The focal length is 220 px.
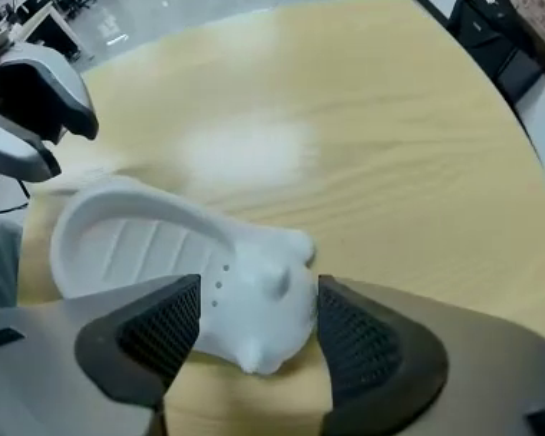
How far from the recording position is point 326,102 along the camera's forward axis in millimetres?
180

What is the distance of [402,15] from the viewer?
19.9 centimetres

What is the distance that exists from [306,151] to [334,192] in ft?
0.137

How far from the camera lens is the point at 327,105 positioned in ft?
0.587

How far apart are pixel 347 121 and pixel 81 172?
296 millimetres

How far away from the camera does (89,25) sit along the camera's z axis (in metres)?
1.655

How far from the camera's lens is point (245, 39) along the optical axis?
0.706ft

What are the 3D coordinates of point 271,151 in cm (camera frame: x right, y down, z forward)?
(0.0, -5.5, 17.4)

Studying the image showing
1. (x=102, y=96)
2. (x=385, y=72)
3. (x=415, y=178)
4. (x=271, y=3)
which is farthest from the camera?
(x=271, y=3)

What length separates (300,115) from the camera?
0.590 ft

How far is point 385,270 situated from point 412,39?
0.271m

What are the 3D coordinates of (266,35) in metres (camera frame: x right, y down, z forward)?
(-0.005, -0.228, 0.213)

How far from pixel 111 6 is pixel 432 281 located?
4.174m

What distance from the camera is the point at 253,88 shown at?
194 mm

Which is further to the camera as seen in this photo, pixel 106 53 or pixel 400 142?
pixel 106 53

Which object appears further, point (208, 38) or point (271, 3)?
point (271, 3)

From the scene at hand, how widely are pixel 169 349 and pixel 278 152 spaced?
151mm

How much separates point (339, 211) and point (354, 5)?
309 millimetres

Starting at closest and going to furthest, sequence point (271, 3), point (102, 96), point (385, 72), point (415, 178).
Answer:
point (415, 178) → point (385, 72) → point (102, 96) → point (271, 3)

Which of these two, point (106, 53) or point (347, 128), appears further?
point (106, 53)

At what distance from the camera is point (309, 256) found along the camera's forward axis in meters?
0.143

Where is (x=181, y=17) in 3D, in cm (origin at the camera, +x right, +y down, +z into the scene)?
(-84.8, -185.1, 139.2)

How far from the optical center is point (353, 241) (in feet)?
0.497
